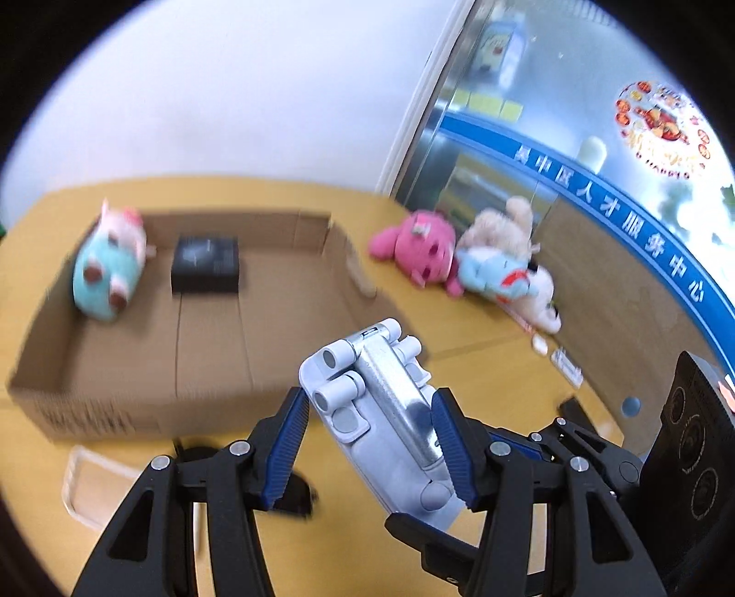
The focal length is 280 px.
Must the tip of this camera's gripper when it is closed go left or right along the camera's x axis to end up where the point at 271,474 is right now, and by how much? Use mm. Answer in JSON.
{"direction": "left", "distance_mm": 27}

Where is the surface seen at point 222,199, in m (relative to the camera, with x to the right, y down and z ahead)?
(-0.378, -0.308, 0.609)

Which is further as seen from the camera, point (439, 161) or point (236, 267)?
point (439, 161)

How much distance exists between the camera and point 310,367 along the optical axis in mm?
123

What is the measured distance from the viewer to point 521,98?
59.0 cm

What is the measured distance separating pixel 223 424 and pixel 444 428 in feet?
0.670

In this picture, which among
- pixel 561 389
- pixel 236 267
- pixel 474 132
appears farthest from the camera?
pixel 474 132

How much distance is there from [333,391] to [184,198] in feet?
2.358

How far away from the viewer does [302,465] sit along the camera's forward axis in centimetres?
24.6

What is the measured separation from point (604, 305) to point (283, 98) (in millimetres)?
1086

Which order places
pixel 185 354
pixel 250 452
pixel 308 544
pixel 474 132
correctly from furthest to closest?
pixel 474 132 > pixel 185 354 > pixel 308 544 > pixel 250 452

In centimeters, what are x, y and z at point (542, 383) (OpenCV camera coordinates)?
(35.4, 13.2, 48.6)

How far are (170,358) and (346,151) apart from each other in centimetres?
91.1

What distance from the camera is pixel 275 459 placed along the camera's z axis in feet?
0.241

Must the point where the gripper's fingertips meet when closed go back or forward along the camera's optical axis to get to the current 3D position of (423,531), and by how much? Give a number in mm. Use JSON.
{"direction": "back", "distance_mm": 44}

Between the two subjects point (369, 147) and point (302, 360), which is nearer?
point (302, 360)

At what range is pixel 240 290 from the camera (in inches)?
15.19

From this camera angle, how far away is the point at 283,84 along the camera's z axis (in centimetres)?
61.4

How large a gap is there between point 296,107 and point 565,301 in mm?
987

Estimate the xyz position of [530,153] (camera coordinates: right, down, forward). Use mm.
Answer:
(477, -489, 628)

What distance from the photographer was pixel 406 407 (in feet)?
0.370

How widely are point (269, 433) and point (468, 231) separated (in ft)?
2.514

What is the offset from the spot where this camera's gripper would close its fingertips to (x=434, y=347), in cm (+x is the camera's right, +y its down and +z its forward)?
(10.8, 1.3, 32.5)

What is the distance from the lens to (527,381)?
1.550 feet

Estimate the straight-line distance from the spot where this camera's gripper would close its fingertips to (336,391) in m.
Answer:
0.025

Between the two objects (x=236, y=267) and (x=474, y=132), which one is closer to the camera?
(x=236, y=267)

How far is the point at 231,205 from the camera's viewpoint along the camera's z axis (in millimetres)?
594
